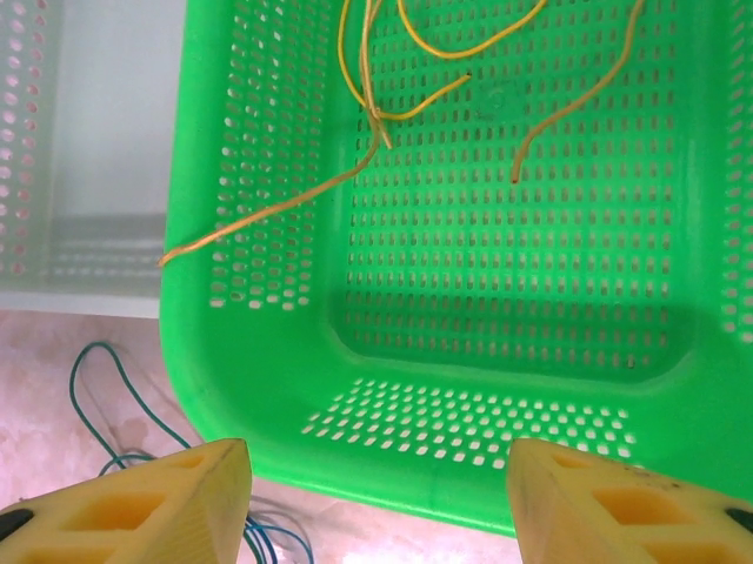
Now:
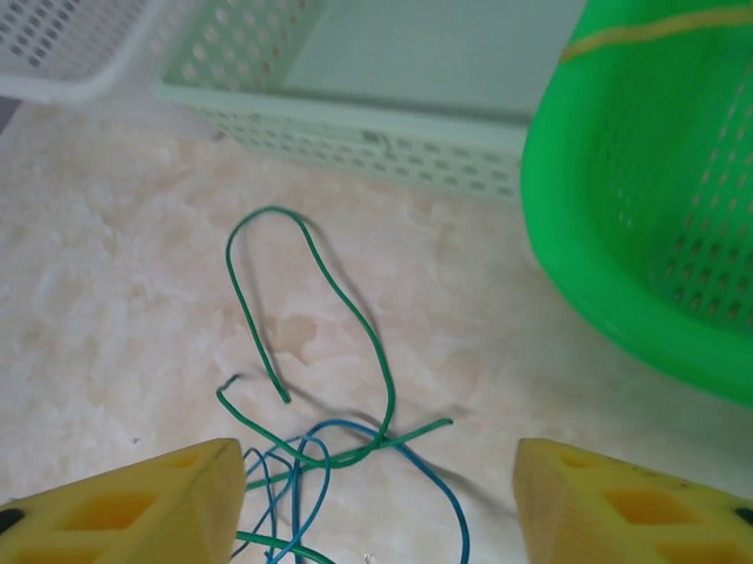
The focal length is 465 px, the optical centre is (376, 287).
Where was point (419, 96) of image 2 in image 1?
[154, 207]
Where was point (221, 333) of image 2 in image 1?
[82, 451]
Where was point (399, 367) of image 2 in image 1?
hidden
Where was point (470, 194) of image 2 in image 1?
hidden
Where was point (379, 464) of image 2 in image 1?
hidden
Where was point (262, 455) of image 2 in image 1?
hidden
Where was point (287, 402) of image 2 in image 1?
hidden
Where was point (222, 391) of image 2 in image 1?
hidden
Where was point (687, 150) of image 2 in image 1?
[335, 220]
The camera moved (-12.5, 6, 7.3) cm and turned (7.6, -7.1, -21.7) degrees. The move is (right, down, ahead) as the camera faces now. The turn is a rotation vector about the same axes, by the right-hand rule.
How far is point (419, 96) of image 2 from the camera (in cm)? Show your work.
Same point in image 1: (154, 207)
Lens distortion: small
Without the rotation = (154, 207) rotated by (-7.6, 7.1, 21.7) degrees = (255, 210)
Parallax in x = 255 - 419 = -164 px
Pixels from centre = 255 - 376 = -121 px
Depth = (focal length · move right - pixels from centre · move ahead) / parallax = (465 · (-12.5) - (-121) · 7.3) / (-164) = (-5812.5 - (-883.3)) / (-164) = -4929.2 / (-164) = 30.1 cm
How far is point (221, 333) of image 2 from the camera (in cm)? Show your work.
Same point in image 1: (82, 451)
Lens distortion: small
Without the rotation = (82, 451) rotated by (-7.6, 7.1, 21.7) degrees = (98, 399)
Parallax in x = 98 - 221 = -123 px
Pixels from centre = 98 - 376 = -278 px
Depth = (focal length · move right - pixels from centre · move ahead) / parallax = (465 · (-12.5) - (-278) · 7.3) / (-123) = (-5812.5 - (-2029.4)) / (-123) = -3783.1 / (-123) = 30.8 cm
